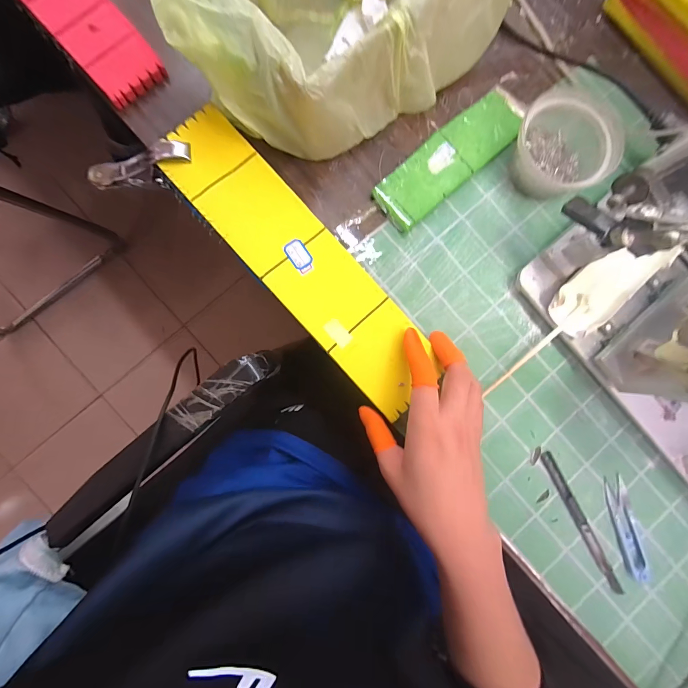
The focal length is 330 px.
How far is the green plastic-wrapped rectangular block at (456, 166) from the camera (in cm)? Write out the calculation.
Edge pixels: (385, 214), (516, 102)
True span across the view ≈ 18.6 cm
Span in the image = √((516 - 385)² + (214 - 102)²) = 172 px
Depth = focal length · true span / span in the image = 330 · 18.6 / 172 = 35.7 cm
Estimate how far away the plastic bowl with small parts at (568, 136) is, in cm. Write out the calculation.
Edge pixels: (516, 143), (625, 143)
True span across the view ≈ 11.3 cm
Span in the image = 625 - 516 = 109 px
Depth = focal length · true span / span in the image = 330 · 11.3 / 109 = 34.2 cm
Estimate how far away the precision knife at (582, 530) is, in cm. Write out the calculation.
Edge pixels: (543, 451), (619, 594)
True span across the view ≈ 17.0 cm
Span in the image = √((619 - 543)² + (594 - 451)²) = 162 px
Depth = focal length · true span / span in the image = 330 · 17.0 / 162 = 34.6 cm
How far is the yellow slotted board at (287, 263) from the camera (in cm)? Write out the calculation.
Edge pixels: (177, 127), (409, 381)
True span across the view ≈ 33.4 cm
Span in the image = √((409 - 177)² + (381 - 127)²) = 344 px
Depth = focal length · true span / span in the image = 330 · 33.4 / 344 = 32.0 cm
